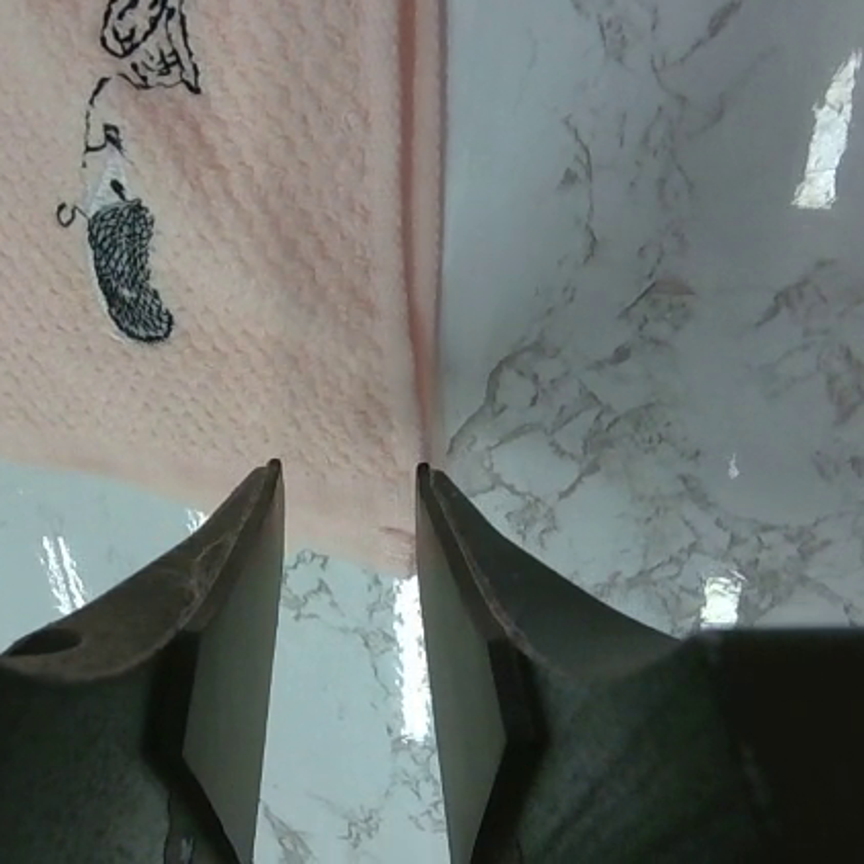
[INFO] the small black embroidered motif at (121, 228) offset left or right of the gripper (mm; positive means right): -48
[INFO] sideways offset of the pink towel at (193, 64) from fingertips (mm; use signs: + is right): -28
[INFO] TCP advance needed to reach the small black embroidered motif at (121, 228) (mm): 54
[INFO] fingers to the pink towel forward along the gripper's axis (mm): 61
